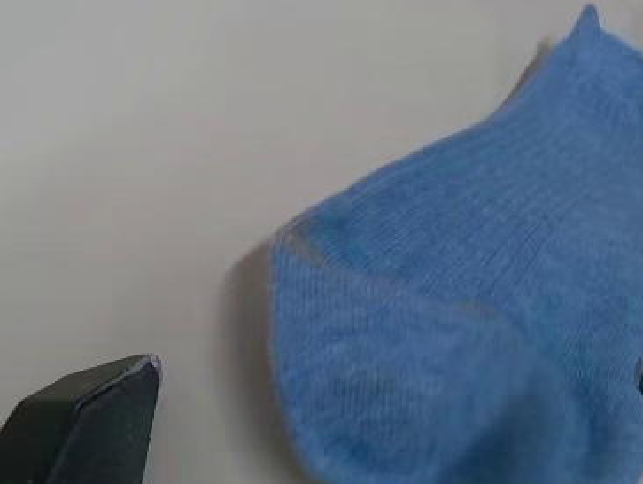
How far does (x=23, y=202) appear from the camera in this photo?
10.8cm

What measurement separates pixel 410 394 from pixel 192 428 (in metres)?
0.033

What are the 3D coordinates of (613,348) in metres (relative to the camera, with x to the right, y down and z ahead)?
(0.061, 0.022, 0.142)

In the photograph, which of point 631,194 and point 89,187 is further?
point 631,194

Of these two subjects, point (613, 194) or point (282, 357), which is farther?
point (613, 194)

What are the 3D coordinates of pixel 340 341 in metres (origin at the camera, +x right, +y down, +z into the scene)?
(0.003, 0.015, 0.105)

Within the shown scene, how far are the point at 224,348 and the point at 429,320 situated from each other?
0.111 ft

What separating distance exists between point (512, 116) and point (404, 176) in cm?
6.6

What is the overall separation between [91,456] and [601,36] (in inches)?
9.14

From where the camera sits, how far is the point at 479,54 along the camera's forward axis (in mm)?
215

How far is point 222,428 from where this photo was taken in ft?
0.323

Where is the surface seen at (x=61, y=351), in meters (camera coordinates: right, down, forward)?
(-0.036, 0.015, 0.096)

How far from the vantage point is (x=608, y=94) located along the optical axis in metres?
0.229

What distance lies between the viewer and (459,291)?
0.420 feet

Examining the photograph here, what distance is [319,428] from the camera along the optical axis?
9.9cm

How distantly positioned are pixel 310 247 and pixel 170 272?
2.4cm

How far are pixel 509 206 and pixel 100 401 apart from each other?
0.344ft

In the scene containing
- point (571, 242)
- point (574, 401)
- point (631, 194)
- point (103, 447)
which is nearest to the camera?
point (103, 447)

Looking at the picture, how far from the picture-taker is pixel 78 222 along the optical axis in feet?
0.363

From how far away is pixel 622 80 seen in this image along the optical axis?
9.31 inches

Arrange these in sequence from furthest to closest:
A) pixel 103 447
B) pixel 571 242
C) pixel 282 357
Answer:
pixel 571 242, pixel 282 357, pixel 103 447

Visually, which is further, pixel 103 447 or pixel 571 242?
pixel 571 242

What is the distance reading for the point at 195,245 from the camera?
116 mm
